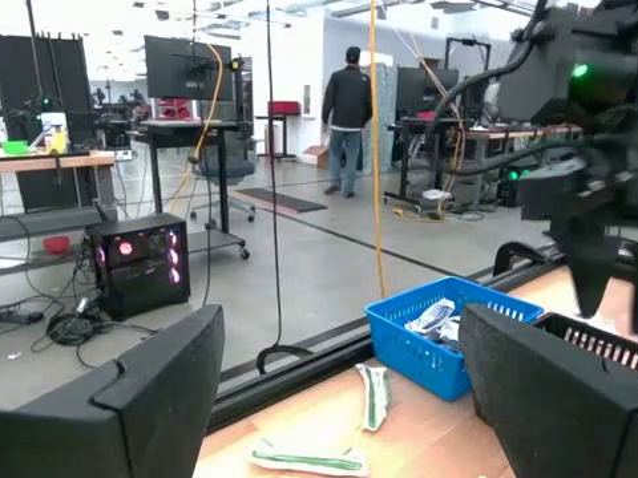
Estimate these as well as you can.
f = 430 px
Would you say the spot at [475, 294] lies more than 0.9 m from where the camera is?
No

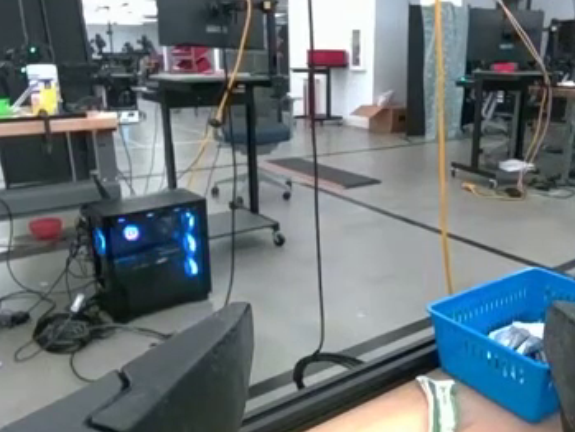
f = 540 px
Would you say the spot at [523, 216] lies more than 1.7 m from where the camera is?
Yes

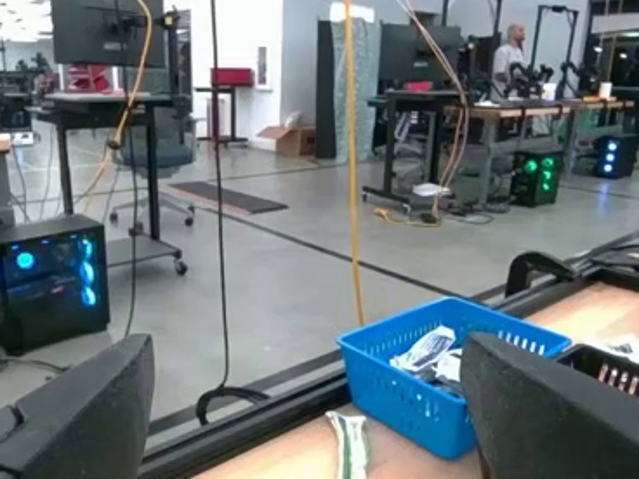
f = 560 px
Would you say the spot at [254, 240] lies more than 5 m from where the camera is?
No

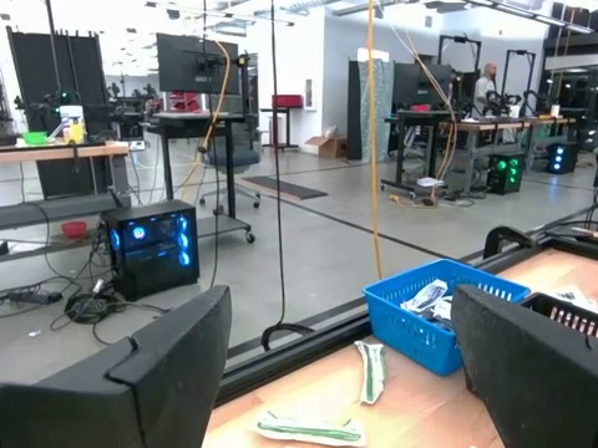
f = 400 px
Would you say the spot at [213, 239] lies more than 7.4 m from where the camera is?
No

